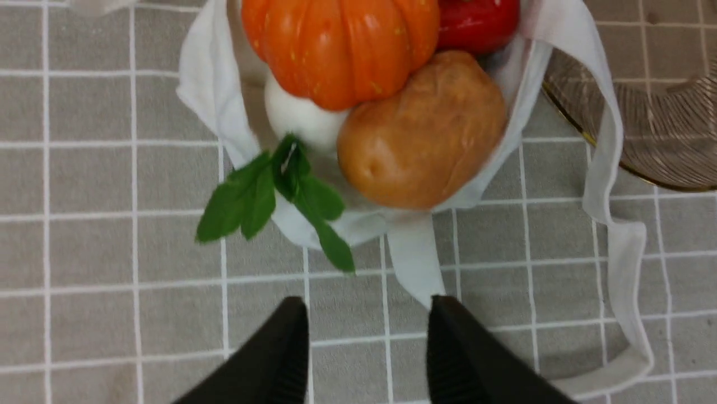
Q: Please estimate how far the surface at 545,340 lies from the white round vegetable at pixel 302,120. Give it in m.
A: 0.212 m
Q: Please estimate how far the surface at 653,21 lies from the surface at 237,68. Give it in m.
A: 0.296 m
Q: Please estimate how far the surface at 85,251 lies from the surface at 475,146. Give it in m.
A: 0.221 m
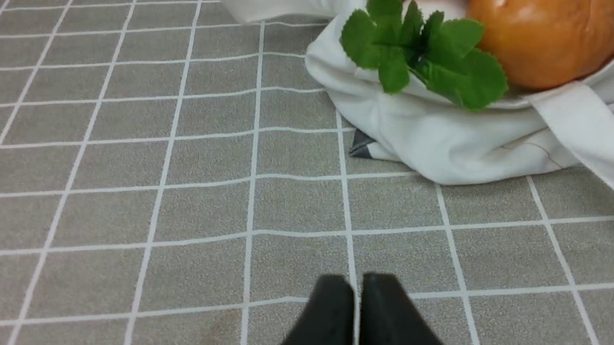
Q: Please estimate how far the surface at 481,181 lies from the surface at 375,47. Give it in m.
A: 0.087 m
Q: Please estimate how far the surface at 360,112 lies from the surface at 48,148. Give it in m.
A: 0.173 m
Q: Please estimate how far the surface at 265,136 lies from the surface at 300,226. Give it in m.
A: 0.071 m
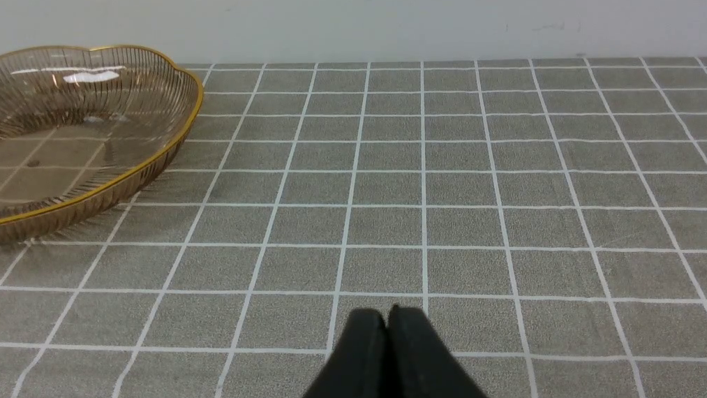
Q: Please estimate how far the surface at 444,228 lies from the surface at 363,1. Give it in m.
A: 0.265 m
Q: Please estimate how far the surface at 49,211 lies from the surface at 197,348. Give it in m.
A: 0.132 m
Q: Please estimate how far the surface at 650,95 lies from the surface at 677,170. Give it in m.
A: 0.113 m
